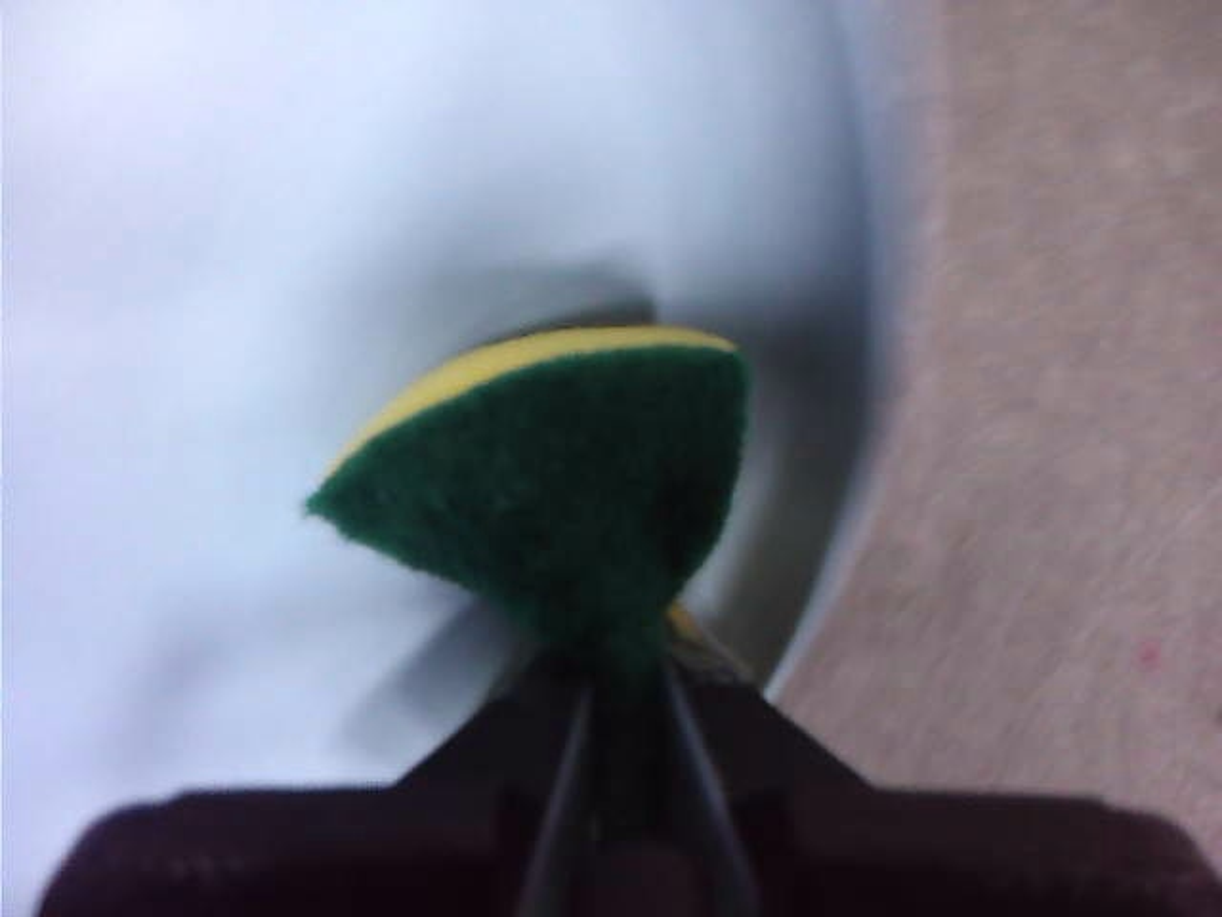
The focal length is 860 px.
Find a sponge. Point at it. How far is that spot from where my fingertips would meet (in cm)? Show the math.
Where the fingertips would meet: at (632, 662), depth ≈ 12.3 cm
Sponge: at (554, 472), depth ≈ 13.4 cm
Ahead = object depth - fingertip depth = 13.4 - 12.3 = 1.1 cm
Right of the fingertips ≈ -1.2 cm
Down from the fingertips ≈ -2.7 cm
Total distance = √(ahead² + right² + down²) = √(1.1² + (-1.2)² + (-2.7)²) = 3.2 cm
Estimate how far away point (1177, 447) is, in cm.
30.9
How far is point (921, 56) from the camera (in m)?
0.286
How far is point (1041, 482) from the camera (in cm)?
28.7
